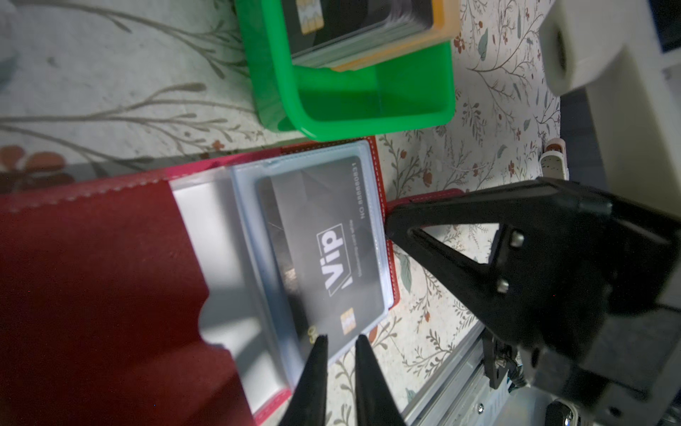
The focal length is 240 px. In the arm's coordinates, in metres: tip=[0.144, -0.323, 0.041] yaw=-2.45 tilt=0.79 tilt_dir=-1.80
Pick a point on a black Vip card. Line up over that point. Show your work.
Black Vip card: pixel (313, 200)
Where the gripper would land: (312, 332)
Offset right in the image ≈ 0.000 m
Offset up in the image ≈ 0.056 m
Image right, in the arm's axes = (cos(yaw), sin(yaw)) = (cos(-2.45), sin(-2.45)) = (-0.770, -0.638)
Image up, in the arm's axes = (-sin(yaw), cos(yaw)) = (0.638, -0.770)
Move = offset right × image right + offset up × image up = 0.000 × (-0.770, -0.638) + 0.056 × (0.638, -0.770) = (0.036, -0.043) m
Goal = tip + move = (0.144, -0.323) + (0.036, -0.043) = (0.180, -0.366) m
Length of the move = √(0.036² + (-0.043)²) = 0.056 m
Lined up before the move (within 0.02 m)? 0.056 ≥ 0.02, so no
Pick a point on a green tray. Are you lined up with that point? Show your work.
Green tray: pixel (398, 95)
Where the gripper would land: (312, 332)
Offset right in the image ≈ 0.053 m
Offset up in the image ≈ 0.112 m
Image right, in the arm's axes = (cos(yaw), sin(yaw)) = (cos(-2.45), sin(-2.45)) = (-0.770, -0.638)
Image up, in the arm's axes = (-sin(yaw), cos(yaw)) = (0.638, -0.770)
Move = offset right × image right + offset up × image up = 0.053 × (-0.770, -0.638) + 0.112 × (0.638, -0.770) = (0.031, -0.120) m
Goal = tip + move = (0.144, -0.323) + (0.031, -0.120) = (0.175, -0.443) m
Length of the move = √(0.031² + (-0.120)²) = 0.124 m
Lined up (within 0.02 m)? 0.124 ≥ 0.02, so no
